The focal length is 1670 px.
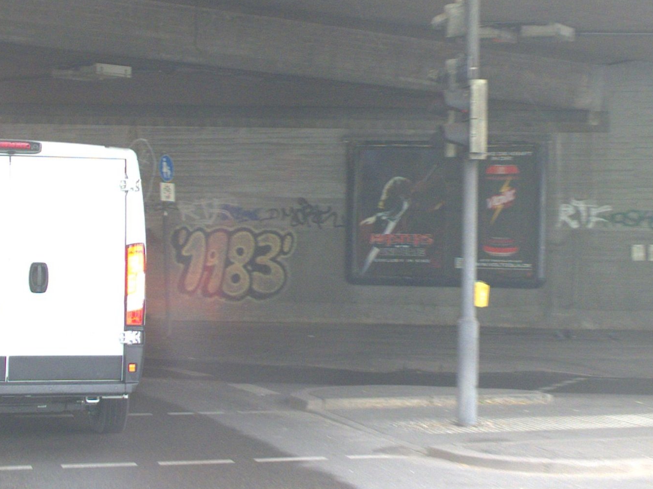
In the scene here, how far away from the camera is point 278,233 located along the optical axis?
32.9 meters

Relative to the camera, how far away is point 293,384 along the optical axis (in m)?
18.2

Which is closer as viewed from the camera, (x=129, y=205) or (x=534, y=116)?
(x=129, y=205)

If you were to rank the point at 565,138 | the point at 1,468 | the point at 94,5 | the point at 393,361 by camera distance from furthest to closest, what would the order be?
1. the point at 565,138
2. the point at 94,5
3. the point at 393,361
4. the point at 1,468

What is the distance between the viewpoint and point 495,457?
11.1 m

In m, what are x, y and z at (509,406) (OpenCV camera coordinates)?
(1.67, 1.46, 15.19)

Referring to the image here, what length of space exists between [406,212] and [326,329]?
3.92 meters

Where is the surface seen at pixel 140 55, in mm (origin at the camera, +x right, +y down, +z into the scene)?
(-2752, -2776, 24641)

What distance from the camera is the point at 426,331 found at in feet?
93.5

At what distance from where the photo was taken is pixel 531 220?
31.6 metres

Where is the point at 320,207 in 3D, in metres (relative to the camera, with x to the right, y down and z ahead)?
(-0.12, -0.73, 32.75)

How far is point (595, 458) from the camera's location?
10.9m

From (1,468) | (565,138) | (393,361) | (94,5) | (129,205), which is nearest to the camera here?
(1,468)

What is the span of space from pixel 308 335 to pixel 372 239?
6.35 meters

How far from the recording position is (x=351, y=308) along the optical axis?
3252 centimetres

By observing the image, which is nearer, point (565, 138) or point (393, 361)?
point (393, 361)

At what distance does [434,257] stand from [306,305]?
273 cm

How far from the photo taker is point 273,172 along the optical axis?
32970 mm

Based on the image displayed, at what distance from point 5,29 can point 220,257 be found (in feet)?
35.4

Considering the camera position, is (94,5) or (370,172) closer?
(94,5)

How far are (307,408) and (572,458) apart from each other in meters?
4.49

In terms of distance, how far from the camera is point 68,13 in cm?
2377

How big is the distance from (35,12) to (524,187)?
11.6 m
